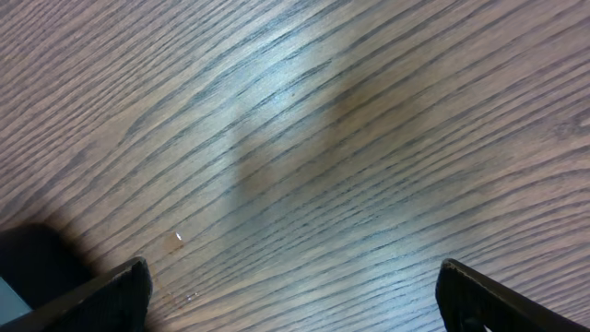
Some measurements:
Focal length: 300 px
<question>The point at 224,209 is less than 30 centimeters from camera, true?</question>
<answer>yes</answer>
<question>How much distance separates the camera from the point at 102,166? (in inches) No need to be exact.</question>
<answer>7 inches</answer>
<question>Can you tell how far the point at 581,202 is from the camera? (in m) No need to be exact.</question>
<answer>0.16 meters</answer>
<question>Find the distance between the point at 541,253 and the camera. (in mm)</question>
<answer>170 millimeters</answer>
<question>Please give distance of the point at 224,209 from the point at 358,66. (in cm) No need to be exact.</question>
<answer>11 centimeters</answer>
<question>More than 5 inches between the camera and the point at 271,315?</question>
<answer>yes</answer>
